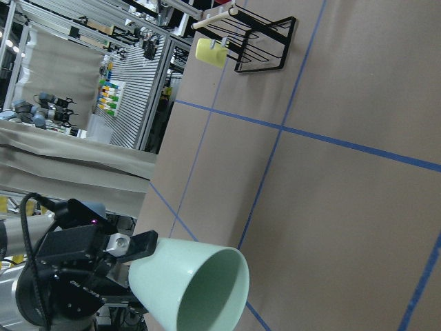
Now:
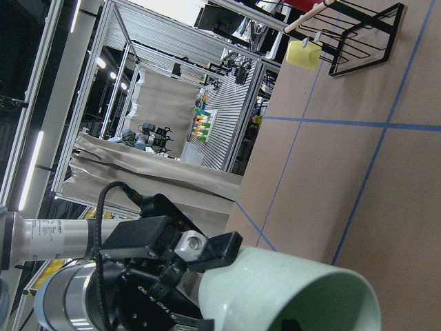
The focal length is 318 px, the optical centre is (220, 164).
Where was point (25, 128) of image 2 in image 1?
out of view
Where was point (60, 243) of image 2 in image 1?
out of view
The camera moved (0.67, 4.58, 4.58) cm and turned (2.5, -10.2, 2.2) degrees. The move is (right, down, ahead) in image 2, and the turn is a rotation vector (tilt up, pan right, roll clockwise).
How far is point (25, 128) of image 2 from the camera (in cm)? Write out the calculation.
Same point in image 1: out of view, so can't triangulate
Depth by eye ≈ 126.5 cm
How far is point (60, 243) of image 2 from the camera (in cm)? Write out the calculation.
Same point in image 1: out of view, so can't triangulate
Depth by eye ≈ 70.2 cm
